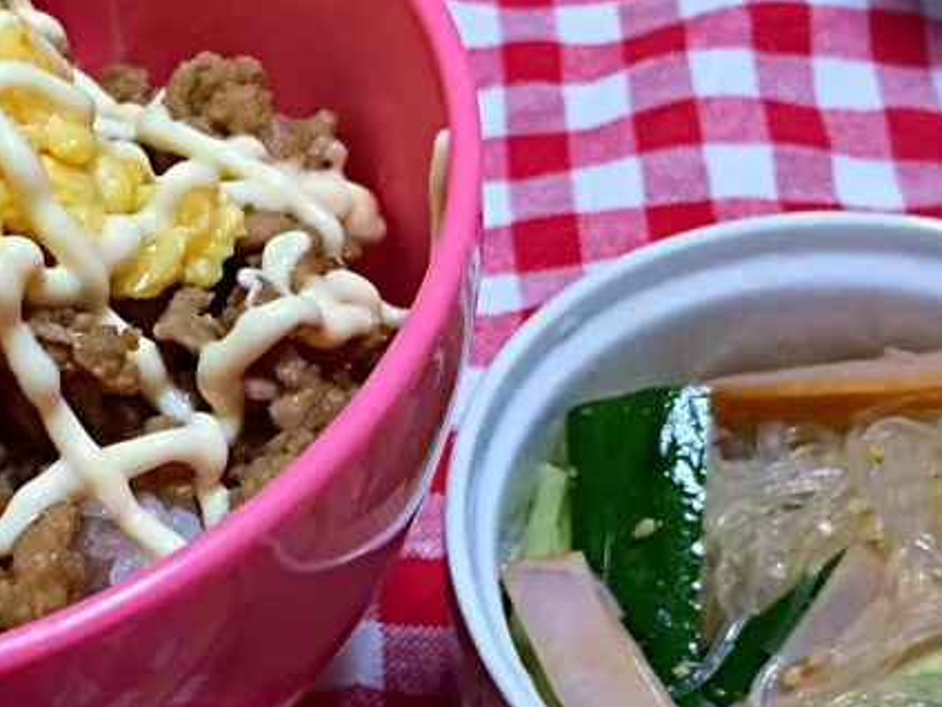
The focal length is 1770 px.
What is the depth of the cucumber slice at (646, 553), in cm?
20.4
